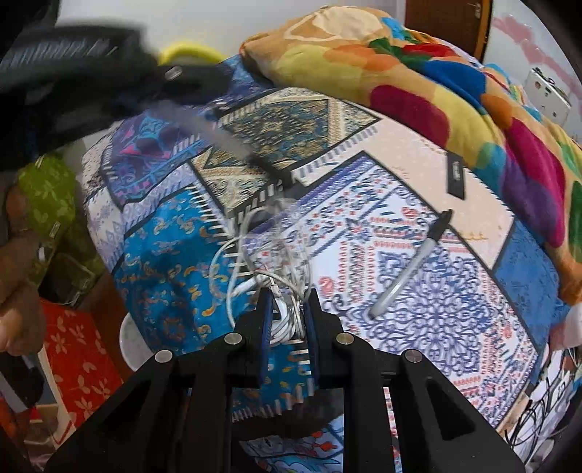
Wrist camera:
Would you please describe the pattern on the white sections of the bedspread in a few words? Purple floral print
distance camera the black strip at (457, 175) 20 centimetres
I need to know which is nearer the camera, the spot at pixel (101, 295) or the spot at (411, 266). the spot at (411, 266)
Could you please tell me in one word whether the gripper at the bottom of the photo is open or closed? Closed
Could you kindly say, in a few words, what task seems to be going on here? Picking up a white cable
Less than 15 centimetres between the lens and the blanket at (418, 80)? Yes or no? no
Is the spot at pixel (428, 406) more remote from the camera than the spot at pixel (115, 145)? Yes or no? no
